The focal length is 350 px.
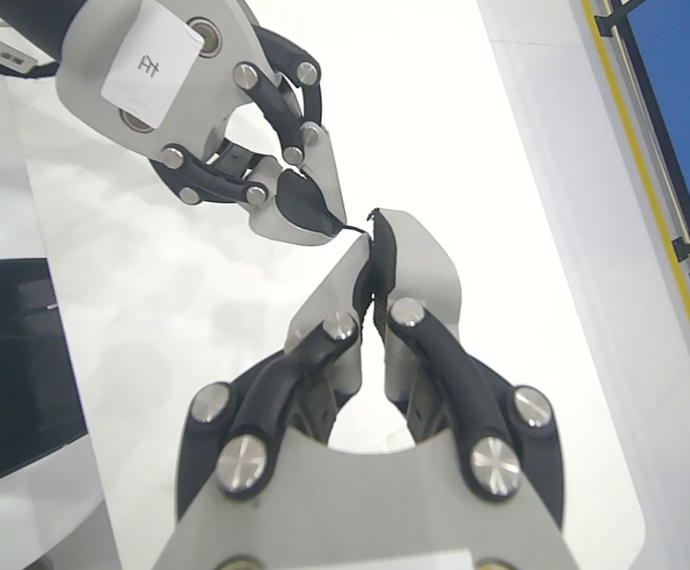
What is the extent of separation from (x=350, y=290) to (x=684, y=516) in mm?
2273

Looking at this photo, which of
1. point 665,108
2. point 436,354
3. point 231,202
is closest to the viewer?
point 436,354

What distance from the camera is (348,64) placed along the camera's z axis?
0.37m

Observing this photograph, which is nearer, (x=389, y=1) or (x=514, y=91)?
(x=389, y=1)

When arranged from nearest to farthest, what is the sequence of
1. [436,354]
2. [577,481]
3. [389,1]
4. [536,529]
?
[536,529] < [436,354] < [389,1] < [577,481]

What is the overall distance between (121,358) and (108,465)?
7.6 centimetres

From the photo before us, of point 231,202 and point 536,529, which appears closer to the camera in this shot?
point 536,529

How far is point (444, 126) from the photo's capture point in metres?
0.41

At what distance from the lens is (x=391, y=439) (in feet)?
1.20

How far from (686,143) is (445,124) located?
2.06 meters

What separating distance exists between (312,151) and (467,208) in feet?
1.10

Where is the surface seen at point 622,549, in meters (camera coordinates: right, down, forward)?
(0.397, 0.368, 0.478)

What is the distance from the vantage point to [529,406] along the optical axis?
0.07 m

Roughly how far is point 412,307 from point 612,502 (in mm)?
612

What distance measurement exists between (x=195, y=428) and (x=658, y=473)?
2118mm

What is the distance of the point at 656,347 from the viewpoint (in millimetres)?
1525

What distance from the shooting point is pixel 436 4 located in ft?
1.38

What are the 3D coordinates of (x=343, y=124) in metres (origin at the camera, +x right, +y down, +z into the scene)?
(0.003, -0.191, 0.363)

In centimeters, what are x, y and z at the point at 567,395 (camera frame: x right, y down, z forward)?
(32.3, 15.3, 46.1)

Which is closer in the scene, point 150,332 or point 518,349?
point 150,332

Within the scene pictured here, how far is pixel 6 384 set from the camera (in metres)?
0.60

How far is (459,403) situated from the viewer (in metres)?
0.07

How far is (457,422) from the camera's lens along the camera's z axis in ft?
0.22
